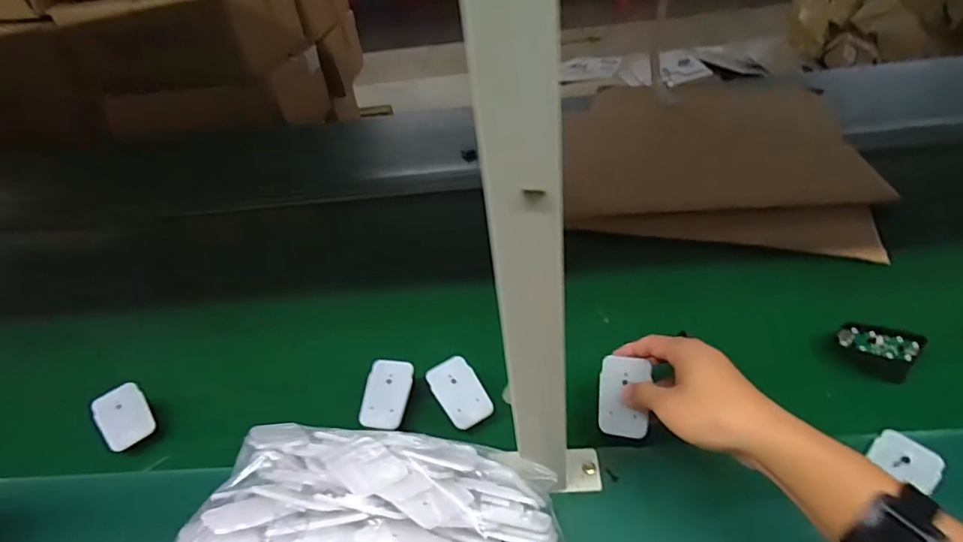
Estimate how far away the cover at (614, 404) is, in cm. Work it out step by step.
Edges: (627, 356), (622, 438)
True size ≈ 7.2 cm
Size in the image = √((627 - 622)² + (438 - 356)²) = 82 px
Focal length ≈ 520 px
Distance from the camera = focal length × true size / size in the image = 520 × 7.2 / 82 = 45.7 cm
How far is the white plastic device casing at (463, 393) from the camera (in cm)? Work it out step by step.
Edges: (441, 362), (478, 423)
True size ≈ 7.0 cm
Size in the image = √((478 - 441)² + (423 - 362)²) = 71 px
Distance from the camera = focal length × true size / size in the image = 520 × 7.0 / 71 = 51.3 cm
